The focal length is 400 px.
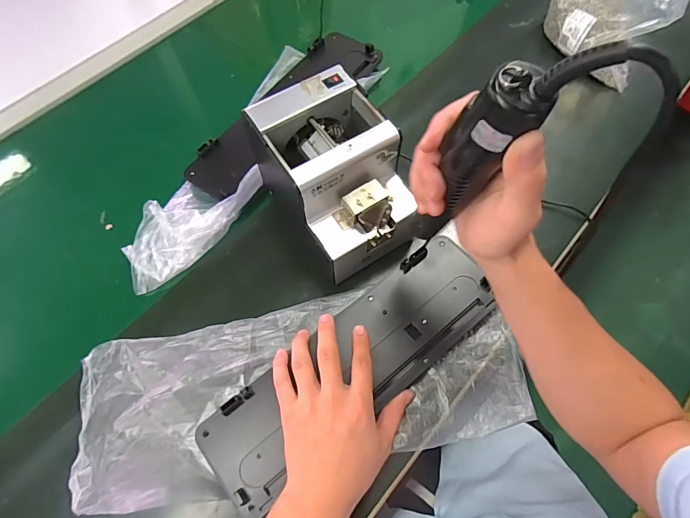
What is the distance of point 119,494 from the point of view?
1.218 feet

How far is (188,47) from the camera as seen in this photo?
3.671 ft

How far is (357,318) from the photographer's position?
0.468m

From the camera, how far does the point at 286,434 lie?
0.393 meters

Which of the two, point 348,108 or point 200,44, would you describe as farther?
point 200,44

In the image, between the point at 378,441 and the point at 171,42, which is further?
the point at 171,42

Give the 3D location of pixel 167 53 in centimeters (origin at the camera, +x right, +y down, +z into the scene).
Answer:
(-48.5, -56.4, 110.4)

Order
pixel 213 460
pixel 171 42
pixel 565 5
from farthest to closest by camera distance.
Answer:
pixel 171 42, pixel 565 5, pixel 213 460

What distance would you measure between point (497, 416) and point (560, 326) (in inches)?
5.70

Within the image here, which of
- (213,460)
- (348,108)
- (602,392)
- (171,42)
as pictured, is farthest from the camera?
(171,42)

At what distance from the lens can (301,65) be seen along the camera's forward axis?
2.153 ft

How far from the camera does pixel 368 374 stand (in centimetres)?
41.0

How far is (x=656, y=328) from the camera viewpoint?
112.4 centimetres

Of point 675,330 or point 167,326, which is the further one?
point 675,330

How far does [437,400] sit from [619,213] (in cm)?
106.0

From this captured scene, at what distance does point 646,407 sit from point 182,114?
1.273 m

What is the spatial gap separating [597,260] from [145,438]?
124.1 centimetres

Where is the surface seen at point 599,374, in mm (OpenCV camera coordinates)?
(220, 99, 348)

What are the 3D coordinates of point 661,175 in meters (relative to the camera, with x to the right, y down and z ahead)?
(0.981, -0.257, 1.247)

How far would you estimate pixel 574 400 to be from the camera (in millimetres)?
366

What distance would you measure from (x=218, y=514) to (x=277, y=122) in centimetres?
40.0

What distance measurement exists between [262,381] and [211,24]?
1.049 metres

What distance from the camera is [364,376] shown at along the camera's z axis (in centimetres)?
40.6
